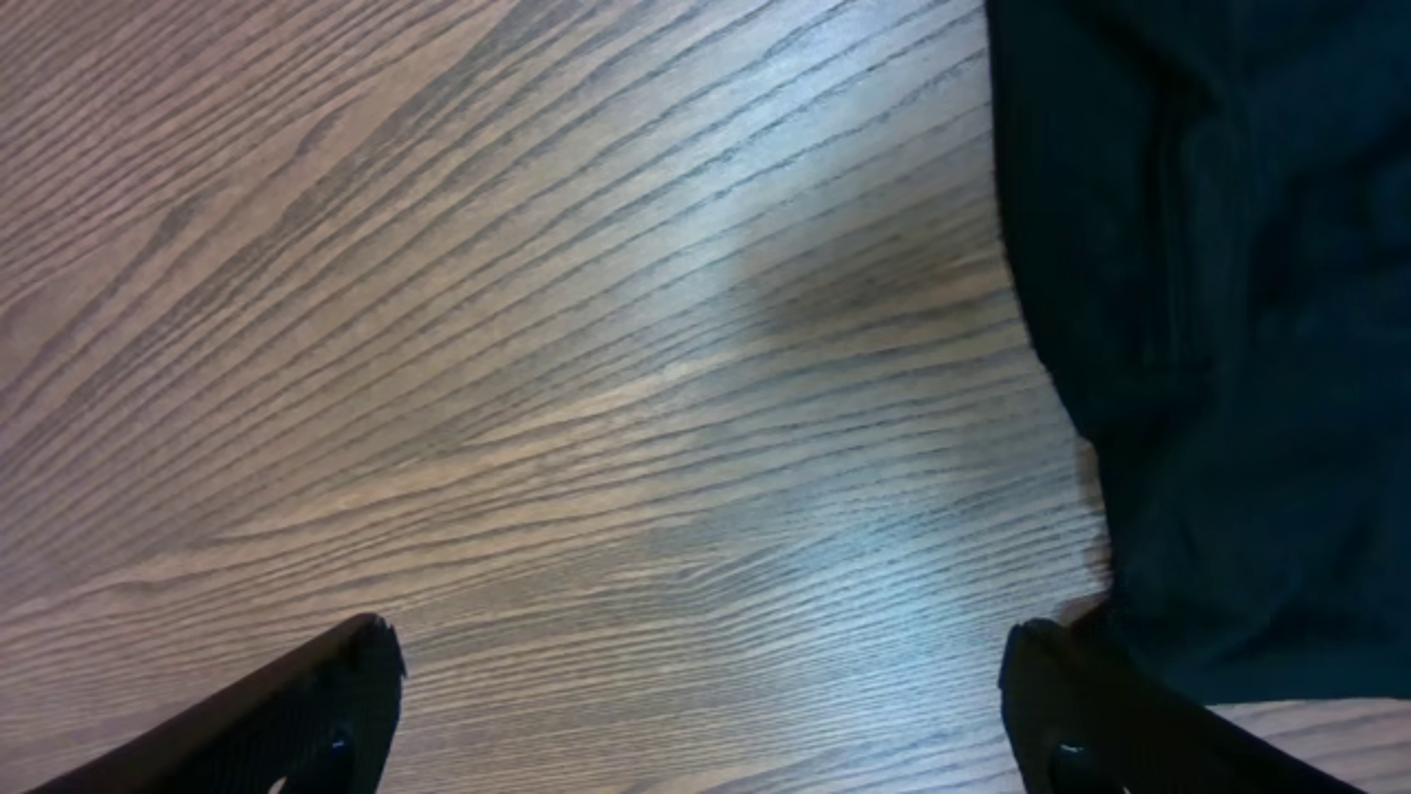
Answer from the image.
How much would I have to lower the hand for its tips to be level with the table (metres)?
0.145 m
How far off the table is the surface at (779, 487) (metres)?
0.000 m
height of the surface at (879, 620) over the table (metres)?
0.000 m
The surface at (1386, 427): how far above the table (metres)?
0.023 m
